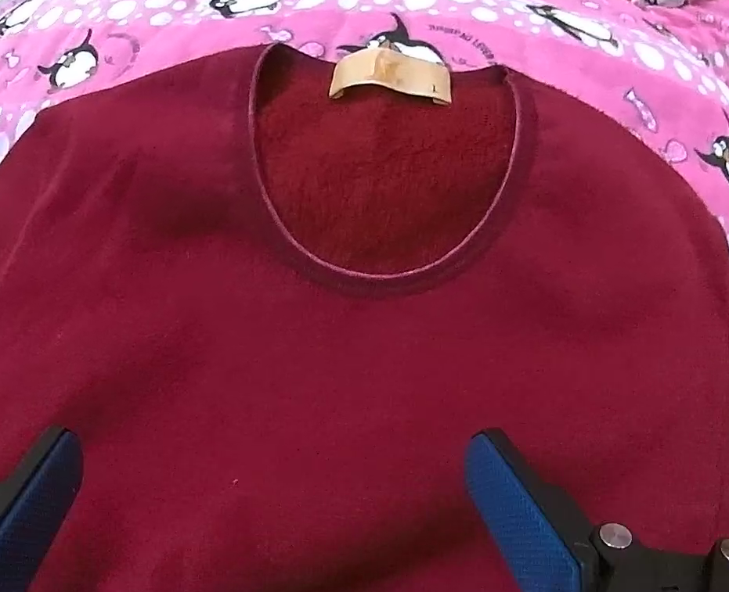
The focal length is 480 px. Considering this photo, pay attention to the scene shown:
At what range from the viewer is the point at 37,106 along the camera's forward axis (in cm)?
20.9

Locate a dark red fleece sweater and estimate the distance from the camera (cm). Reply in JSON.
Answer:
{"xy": [303, 385], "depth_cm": 15.3}

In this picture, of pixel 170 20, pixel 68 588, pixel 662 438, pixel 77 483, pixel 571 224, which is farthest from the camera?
pixel 170 20

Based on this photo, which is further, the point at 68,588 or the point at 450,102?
the point at 450,102

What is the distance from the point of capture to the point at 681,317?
0.153 metres

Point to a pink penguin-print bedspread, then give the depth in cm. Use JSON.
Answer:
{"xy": [536, 9], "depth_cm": 22.6}

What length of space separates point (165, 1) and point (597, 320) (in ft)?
0.985

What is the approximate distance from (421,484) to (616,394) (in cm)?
7.2

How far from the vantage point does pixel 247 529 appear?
0.130m

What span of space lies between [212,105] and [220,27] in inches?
3.32

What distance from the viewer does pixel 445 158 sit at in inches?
6.67

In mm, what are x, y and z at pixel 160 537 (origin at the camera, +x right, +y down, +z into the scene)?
(-61, 77, 128)

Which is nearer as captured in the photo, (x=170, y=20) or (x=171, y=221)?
(x=171, y=221)

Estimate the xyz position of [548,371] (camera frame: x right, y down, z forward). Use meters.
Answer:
(0.061, 0.024, 0.149)

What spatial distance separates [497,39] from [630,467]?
0.633ft

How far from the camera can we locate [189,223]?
174 mm

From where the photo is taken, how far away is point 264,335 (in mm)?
161

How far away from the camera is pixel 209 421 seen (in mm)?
148

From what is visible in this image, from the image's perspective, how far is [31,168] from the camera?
18.6cm
